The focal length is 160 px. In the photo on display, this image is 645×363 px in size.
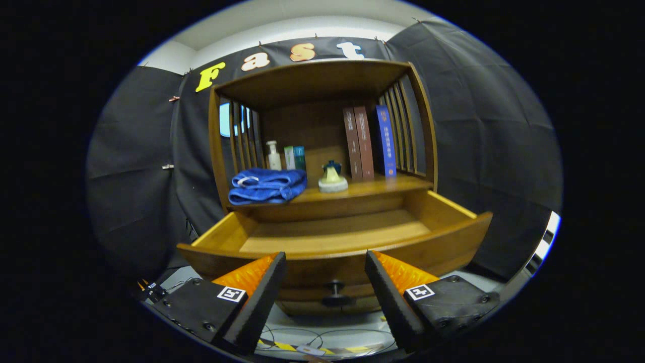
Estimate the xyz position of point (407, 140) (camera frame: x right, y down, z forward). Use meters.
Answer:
(0.256, -0.173, 0.459)

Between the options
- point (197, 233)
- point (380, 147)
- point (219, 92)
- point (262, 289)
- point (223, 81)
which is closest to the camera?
point (262, 289)

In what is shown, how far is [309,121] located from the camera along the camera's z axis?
645 millimetres

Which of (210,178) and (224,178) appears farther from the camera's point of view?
(210,178)

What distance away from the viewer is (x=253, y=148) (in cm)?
56.7

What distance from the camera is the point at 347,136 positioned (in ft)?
1.654

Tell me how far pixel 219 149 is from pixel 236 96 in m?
0.223

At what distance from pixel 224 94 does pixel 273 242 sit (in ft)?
1.678

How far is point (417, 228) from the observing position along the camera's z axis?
1.204 ft

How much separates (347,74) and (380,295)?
535 millimetres

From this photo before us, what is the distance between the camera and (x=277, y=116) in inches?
25.27

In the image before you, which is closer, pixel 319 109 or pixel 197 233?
pixel 319 109

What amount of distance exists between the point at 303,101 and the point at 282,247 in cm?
61.6

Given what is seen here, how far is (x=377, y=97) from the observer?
1.913 feet

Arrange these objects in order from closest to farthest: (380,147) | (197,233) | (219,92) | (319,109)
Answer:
(219,92) < (380,147) < (319,109) < (197,233)

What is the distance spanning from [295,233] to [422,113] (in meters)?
0.493

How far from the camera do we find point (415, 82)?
29.1 centimetres

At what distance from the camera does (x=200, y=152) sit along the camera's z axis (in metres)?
0.945

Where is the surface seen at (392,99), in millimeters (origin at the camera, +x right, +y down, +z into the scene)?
(236, -367, 477)

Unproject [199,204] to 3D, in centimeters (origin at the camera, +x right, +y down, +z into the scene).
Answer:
(-104.2, 15.3, 105.9)

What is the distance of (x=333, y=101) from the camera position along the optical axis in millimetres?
617

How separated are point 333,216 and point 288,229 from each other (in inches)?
5.69

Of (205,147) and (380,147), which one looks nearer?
(380,147)
